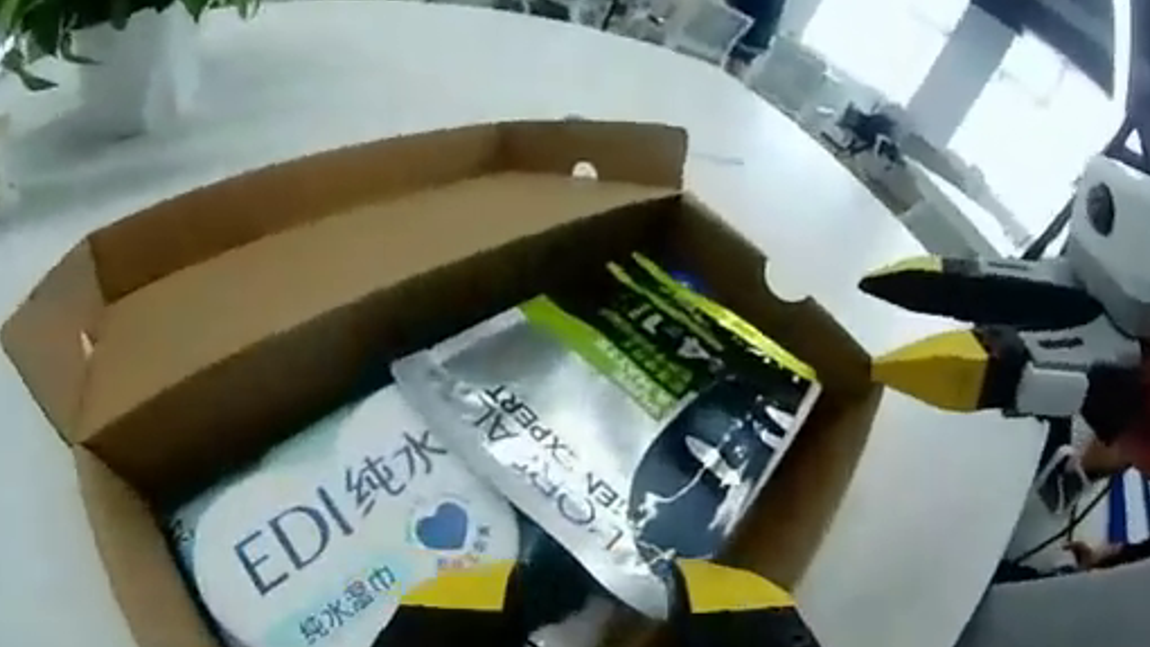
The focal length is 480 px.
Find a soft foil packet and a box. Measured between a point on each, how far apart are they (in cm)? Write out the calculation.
Soft foil packet: at (616, 402), depth: about 17.3 cm
Box: at (231, 312), depth: about 13.2 cm
Difference in the image plane: about 13.8 cm
Depth difference = 17.3 - 13.2 = 4.1 cm
Total distance = sqrt(difference in the image plane^2 + depth difference^2) = sqrt(13.8^2 + 4.1^2) = 14.4 cm
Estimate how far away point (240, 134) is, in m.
0.299
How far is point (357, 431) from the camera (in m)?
0.138
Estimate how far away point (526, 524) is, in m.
0.138
